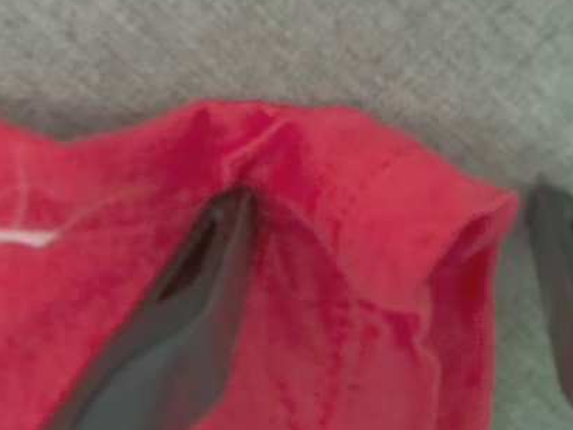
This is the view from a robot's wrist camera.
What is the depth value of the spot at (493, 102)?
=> 3.3 inches or so.
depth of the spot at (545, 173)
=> Close to 3.4 inches.
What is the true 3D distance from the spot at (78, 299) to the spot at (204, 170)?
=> The distance is about 1.0 inches.
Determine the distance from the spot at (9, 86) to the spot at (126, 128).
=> About 0.6 inches, straight-line.
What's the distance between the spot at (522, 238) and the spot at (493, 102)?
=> 0.8 inches
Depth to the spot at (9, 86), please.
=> I'd estimate 3.5 inches.
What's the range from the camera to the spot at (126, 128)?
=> Roughly 3.5 inches from the viewpoint.
